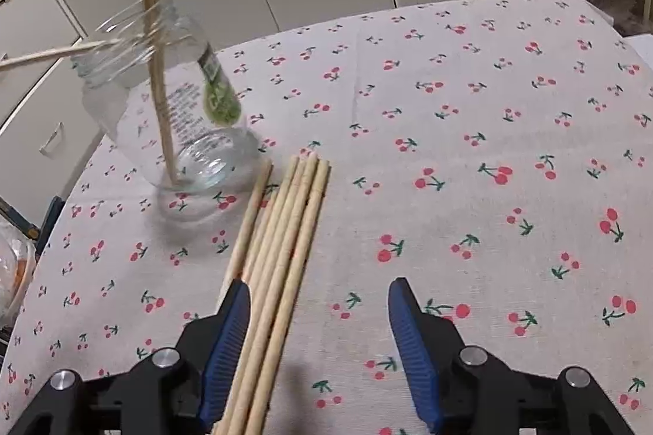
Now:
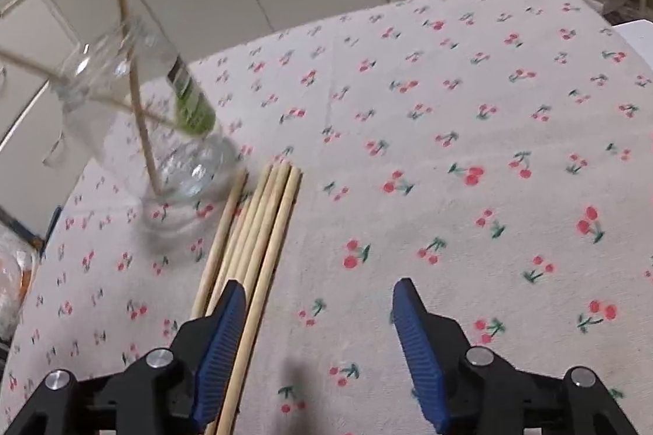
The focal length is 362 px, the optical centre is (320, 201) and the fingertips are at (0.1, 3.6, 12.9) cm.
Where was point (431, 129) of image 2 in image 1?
[459, 129]
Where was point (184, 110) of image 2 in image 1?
[213, 96]
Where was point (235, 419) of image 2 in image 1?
[265, 415]
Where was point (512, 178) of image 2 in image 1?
[539, 179]
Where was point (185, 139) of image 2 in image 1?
[212, 127]
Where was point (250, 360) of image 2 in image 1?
[282, 354]
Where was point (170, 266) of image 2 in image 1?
[189, 257]
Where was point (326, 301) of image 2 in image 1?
[361, 294]
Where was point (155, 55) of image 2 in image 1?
[185, 38]
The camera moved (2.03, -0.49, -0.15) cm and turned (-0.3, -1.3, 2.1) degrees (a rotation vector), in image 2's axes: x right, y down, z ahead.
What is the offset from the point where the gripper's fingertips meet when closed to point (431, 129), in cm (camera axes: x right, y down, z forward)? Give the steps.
Same point in image 1: (459, 129)
Lens distortion: too large to triangulate
Depth ≈ 19.6 cm
Right of the camera ≈ 6.3 cm
Down from the camera ≈ -4.1 cm
From the fingertips = (right, down, depth) - fingertips = (6.3, -4.1, 19.6) - (0.1, 3.6, 12.9) = (6.2, -7.7, 6.7) cm
Between the fingers? no
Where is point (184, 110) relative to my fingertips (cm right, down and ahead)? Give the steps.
Same point in image 1: (213, 96)
Lens distortion: too large to triangulate
Depth ≈ 19.3 cm
Right of the camera ≈ -7.8 cm
Down from the camera ≈ -5.2 cm
From the fingertips = (right, down, depth) - fingertips = (-7.8, -5.2, 19.3) - (0.1, 3.6, 12.9) = (-7.9, -8.8, 6.4) cm
Between the fingers? no
